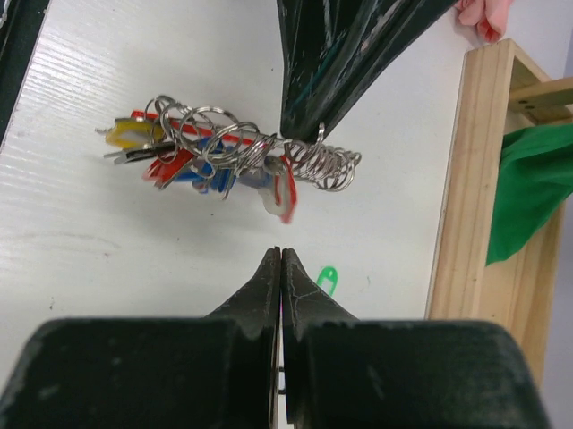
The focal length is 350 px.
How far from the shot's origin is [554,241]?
509mm

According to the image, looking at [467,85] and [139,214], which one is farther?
[467,85]

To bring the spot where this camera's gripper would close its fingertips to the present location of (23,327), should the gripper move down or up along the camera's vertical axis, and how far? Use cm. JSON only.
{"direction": "down", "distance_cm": 4.5}

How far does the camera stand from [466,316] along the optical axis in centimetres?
37.4

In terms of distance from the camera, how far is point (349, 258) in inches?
13.15

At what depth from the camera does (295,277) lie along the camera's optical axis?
10.7 centimetres

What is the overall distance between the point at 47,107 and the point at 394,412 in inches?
9.00

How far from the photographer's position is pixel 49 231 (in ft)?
0.642

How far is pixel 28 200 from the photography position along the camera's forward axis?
0.189m

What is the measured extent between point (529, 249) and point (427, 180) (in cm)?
26.2

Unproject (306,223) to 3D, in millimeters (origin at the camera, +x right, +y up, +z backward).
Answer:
(17, -7, -301)

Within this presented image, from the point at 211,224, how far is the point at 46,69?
0.434 feet

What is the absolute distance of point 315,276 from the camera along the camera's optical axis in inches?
12.24

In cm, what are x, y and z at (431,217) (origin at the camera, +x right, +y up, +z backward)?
(17.1, -0.2, -40.9)

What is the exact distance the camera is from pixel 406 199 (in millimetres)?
379

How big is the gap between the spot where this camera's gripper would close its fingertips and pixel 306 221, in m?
0.153

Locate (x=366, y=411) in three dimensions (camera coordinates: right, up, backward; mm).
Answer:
(7, -16, -29)

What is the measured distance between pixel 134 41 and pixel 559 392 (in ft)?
2.338

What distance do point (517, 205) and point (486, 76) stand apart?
183mm

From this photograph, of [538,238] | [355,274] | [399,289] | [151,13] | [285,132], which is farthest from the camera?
[538,238]

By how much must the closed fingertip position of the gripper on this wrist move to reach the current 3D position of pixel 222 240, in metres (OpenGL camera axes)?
(-0.045, -0.002, -0.108)

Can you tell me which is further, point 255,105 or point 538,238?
point 538,238

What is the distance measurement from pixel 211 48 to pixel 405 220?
0.258m

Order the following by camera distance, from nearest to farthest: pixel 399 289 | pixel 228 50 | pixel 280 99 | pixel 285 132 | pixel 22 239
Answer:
1. pixel 285 132
2. pixel 22 239
3. pixel 228 50
4. pixel 280 99
5. pixel 399 289

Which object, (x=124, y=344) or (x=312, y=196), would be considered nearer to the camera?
(x=124, y=344)

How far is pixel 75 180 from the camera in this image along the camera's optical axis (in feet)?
0.661

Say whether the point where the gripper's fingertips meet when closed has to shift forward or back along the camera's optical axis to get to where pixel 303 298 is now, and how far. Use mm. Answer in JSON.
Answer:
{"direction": "back", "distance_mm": 60}
